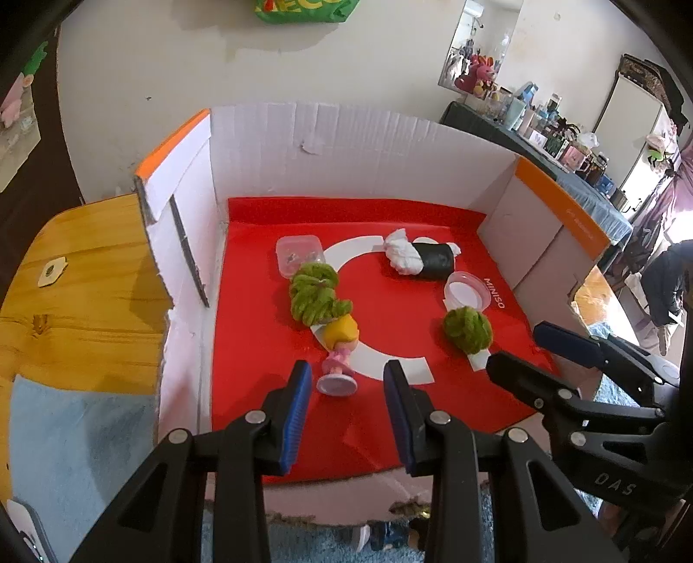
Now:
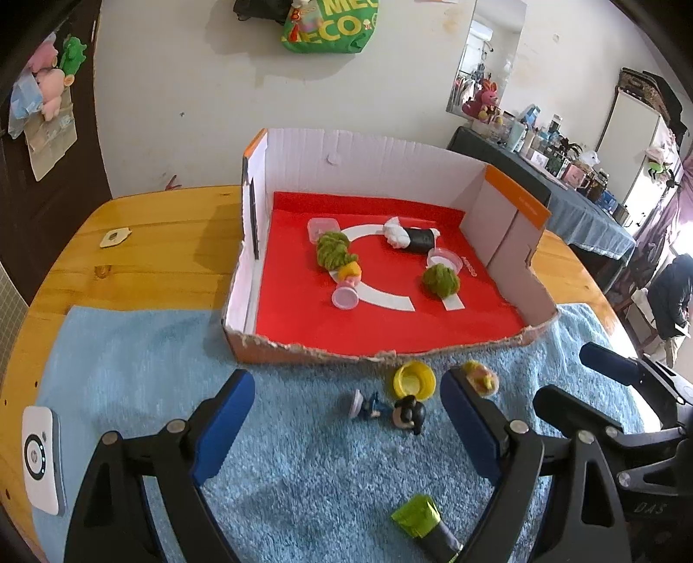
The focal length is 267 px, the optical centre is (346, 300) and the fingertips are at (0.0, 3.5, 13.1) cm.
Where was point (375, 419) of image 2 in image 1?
[387, 550]
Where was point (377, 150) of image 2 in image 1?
[376, 130]
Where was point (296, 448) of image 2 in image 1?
out of view
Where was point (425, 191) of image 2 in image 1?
[438, 188]
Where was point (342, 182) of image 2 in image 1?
[324, 179]
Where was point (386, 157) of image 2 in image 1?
[388, 142]
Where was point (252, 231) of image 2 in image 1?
[192, 274]
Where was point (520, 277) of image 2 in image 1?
[560, 315]
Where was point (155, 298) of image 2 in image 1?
[92, 370]
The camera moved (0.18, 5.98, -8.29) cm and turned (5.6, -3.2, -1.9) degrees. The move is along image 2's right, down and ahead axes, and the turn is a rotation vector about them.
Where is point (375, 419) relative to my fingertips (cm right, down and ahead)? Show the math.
Match in image 1: (387, 550)
Lens distortion: too large to triangulate
Depth ≈ 16.9 cm
Right of the camera ≈ 1.9 cm
Down from the camera ≈ 8.1 cm
Offset = (right, down, depth) − fingertips = (1.9, 8.1, 16.9) − (0.0, 3.5, 13.1) = (1.9, 4.6, 3.8) cm
Is that point where the fingertips would close? no
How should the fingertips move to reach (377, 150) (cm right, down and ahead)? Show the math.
Match in image 1: (376, 130)
Lens distortion: large, but it mostly cancels out here
Without the rotation = (376, 130) rotated by (-5.6, 3.2, 1.9) degrees = (394, 165)
Shift in x = 394 − 377 = 17 px
Pixels from centre = 394 − 346 = 48 px
Depth = (focal length × move right − pixels from centre × move ahead) / shift = (267 × 0.18 − 48 × (-8.29)) / 17 = (48.06 − (-397.92)) / 17 = 445.98 / 17 = 26.2 cm
Right of the camera ≈ 3.4 cm
Down from the camera ≈ -16.8 cm
Offset = (right, down, depth) − fingertips = (3.4, -16.8, 26.2) − (0.0, 3.5, 13.1) = (3.4, -20.3, 13.1) cm
Is that point where the fingertips would close? no
